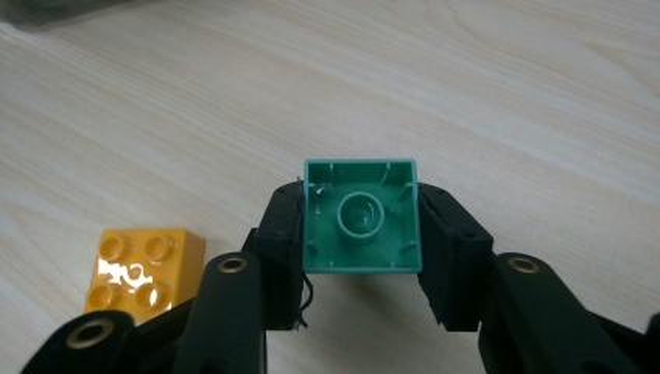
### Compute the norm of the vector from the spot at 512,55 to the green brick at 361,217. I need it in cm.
Roughly 12.5cm

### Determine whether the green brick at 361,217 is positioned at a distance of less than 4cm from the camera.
No

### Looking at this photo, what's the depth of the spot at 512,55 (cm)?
Roughly 16.3cm

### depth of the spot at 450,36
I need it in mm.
Roughly 169mm

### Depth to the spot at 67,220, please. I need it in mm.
Roughly 146mm

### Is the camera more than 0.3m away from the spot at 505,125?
No

